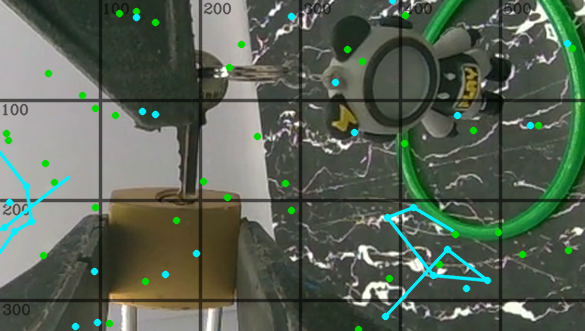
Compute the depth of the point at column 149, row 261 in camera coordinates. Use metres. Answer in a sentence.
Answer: The point at column 149, row 261 appears at a camera distance of 0.133 metres.
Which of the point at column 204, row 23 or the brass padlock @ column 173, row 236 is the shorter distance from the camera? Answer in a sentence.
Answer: In the depth comparison of the point at column 204, row 23 and the brass padlock @ column 173, row 236, the closer one is the brass padlock @ column 173, row 236.
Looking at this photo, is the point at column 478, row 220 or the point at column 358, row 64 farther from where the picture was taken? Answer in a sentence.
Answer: Of the point at column 478, row 220 and the point at column 358, row 64, the one farther from the camera is the point at column 478, row 220.
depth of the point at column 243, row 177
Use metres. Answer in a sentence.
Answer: Relative to the camera, the point at column 243, row 177 sits at a depth of 0.847 metres.
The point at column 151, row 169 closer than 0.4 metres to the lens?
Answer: no
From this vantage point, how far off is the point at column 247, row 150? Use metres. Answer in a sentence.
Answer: The point at column 247, row 150 sits 0.856 metres from the camera.
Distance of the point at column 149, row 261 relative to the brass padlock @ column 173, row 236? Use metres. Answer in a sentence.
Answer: The vector from the brass padlock @ column 173, row 236 to the point at column 149, row 261 has a length of 0.008 metres.
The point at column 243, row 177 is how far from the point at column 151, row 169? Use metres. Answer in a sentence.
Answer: Going straight from the point at column 151, row 169 to the point at column 243, row 177 covers 0.132 metres.
